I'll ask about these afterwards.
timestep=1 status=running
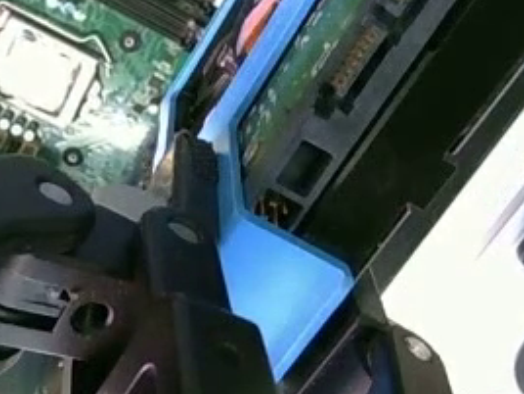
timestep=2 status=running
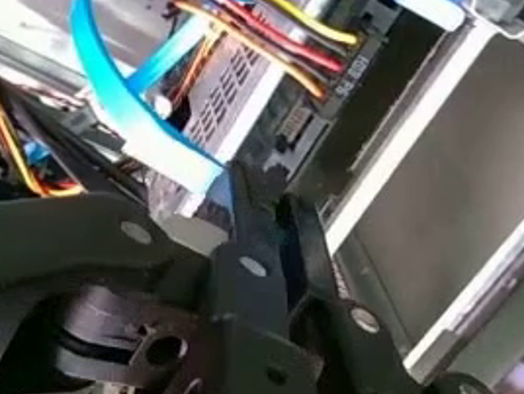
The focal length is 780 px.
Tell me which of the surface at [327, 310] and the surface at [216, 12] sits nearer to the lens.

surface at [327, 310]

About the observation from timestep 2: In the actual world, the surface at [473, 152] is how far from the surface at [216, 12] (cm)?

13.6

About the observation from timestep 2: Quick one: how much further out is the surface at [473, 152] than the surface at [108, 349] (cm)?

17.9

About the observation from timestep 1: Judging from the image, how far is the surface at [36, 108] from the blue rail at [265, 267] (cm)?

32.5

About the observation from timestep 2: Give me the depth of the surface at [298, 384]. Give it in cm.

9.2

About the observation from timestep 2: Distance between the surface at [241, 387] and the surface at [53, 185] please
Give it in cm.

24.9

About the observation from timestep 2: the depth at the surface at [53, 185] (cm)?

31.8

